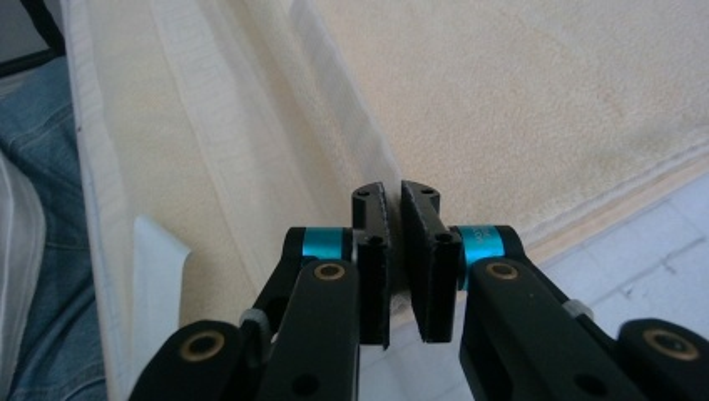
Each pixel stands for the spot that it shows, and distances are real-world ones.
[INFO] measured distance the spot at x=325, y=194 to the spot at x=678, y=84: 19.7 cm
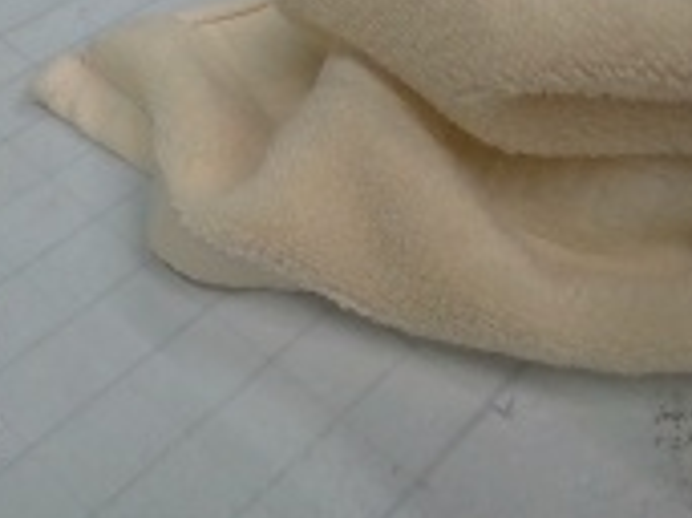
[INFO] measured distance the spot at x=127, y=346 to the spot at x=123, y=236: 3.1 cm
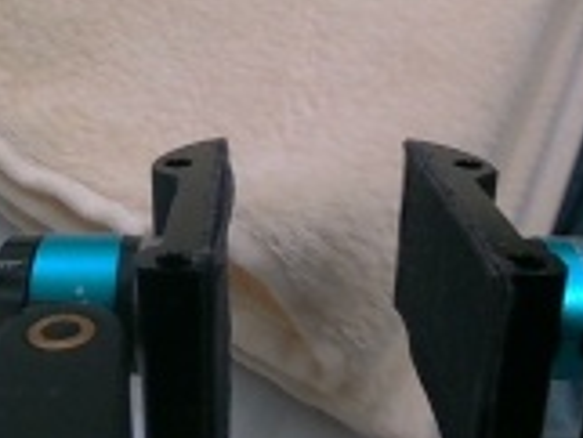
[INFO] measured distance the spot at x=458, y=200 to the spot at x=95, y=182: 7.4 cm
